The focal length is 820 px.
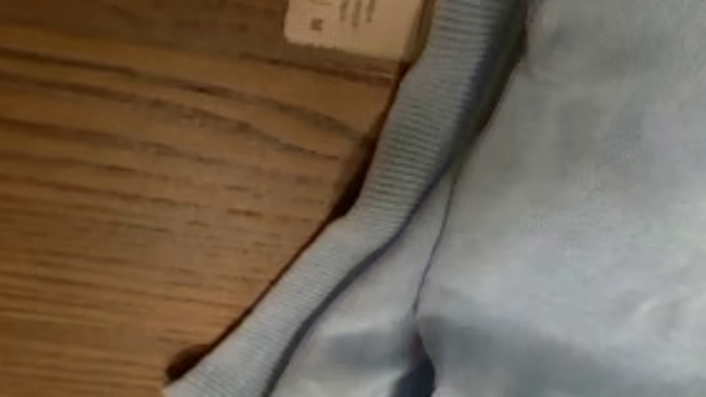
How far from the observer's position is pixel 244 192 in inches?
6.62

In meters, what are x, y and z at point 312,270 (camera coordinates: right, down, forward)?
(-0.008, 0.016, 0.180)

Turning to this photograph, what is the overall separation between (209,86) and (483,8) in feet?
0.171

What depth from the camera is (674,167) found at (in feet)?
0.533

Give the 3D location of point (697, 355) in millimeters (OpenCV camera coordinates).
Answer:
(85, 39, 194)

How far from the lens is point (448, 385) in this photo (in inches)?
7.87

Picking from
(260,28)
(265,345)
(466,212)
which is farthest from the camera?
(265,345)

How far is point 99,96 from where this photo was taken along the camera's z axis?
0.512 ft

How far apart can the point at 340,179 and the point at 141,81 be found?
0.042m

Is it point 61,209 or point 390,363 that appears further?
point 390,363

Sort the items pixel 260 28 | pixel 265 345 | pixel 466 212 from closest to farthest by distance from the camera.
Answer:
pixel 260 28 → pixel 466 212 → pixel 265 345

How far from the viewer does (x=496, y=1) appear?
0.144 m

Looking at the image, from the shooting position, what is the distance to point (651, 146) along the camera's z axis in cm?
16.0

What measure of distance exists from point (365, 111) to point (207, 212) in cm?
4.0

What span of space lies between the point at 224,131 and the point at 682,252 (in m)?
0.102

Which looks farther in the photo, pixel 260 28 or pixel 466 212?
pixel 466 212

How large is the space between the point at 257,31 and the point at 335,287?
0.062 meters

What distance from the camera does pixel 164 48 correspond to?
15.1 centimetres

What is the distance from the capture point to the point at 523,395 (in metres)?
0.202

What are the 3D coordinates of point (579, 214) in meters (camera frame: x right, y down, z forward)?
(0.048, 0.004, 0.170)

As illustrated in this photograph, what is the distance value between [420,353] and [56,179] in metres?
0.089

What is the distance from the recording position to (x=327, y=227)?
17.3cm

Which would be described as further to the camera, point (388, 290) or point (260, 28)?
point (388, 290)
